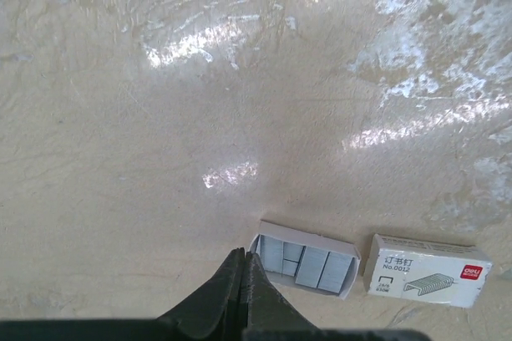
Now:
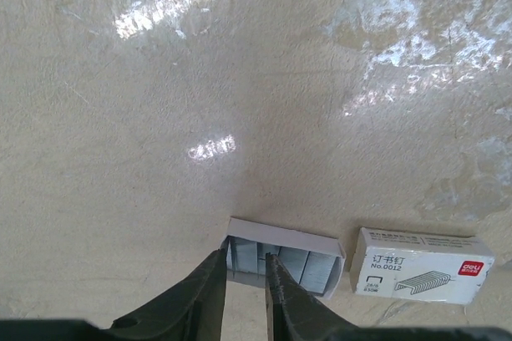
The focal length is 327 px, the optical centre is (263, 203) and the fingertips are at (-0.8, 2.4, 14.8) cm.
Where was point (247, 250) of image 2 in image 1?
[274, 250]
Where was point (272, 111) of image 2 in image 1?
[303, 130]
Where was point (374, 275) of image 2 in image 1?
[386, 275]
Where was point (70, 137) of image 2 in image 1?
[132, 145]
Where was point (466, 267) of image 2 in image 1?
[467, 270]
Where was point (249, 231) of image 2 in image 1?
[276, 233]
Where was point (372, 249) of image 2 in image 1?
[385, 251]
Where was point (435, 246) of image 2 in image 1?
[439, 251]
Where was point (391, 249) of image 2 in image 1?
[401, 251]
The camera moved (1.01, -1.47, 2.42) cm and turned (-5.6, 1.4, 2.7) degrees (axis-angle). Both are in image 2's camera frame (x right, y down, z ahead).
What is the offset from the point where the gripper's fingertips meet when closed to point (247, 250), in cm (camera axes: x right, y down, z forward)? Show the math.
In image 1: (274, 250)
Lens distortion: small
Without the rotation = (274, 250) rotated by (5.6, -1.4, -2.7) degrees = (267, 217)
Disparity in y = 217 - 250 = -33 px
Pixels from centre = 217 - 203 = 14 px
Depth = (focal length * move down - pixels from centre * move ahead) / disparity = (327 * (-1.47) - 14 * 2.42) / (-33) = (-480.69 - 33.88) / (-33) = -514.57 / (-33) = 15.6 cm
Right of the camera = (x - centre x) * depth / focal length = (247 - 263) * 15.6 / 327 = -0.8 cm
Down from the camera = (y - centre y) * depth / focal length = (250 - 203) * 15.6 / 327 = 2.2 cm
Offset = (right, down, depth) - fingertips = (-0.8, 2.2, 15.6) - (-0.8, 2.4, 14.8) = (0.0, -0.2, 0.8) cm
Between the fingers? maybe
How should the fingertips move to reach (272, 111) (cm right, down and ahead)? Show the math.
In image 1: (303, 130)
Lens distortion: small
Without the rotation = (303, 130) rotated by (5.6, -1.4, -2.7) degrees = (292, 94)
Disparity in x = 292 - 272 = 20 px
Pixels from centre = 292 - 263 = 29 px
Depth = (focal length * move right - pixels from centre * move ahead) / disparity = (327 * 1.01 - 29 * 2.42) / 20 = (330.27 - 70.18) / 20 = 260.09 / 20 = 13.0 cm
Right of the camera = (x - centre x) * depth / focal length = (272 - 263) * 13.0 / 327 = 0.4 cm
Down from the camera = (y - centre y) * depth / focal length = (111 - 203) * 13.0 / 327 = -3.7 cm
Offset = (right, down, depth) - fingertips = (0.4, -3.7, 13.0) - (-0.8, 2.4, 14.8) = (1.2, -6.1, -1.8) cm
Between the fingers? no
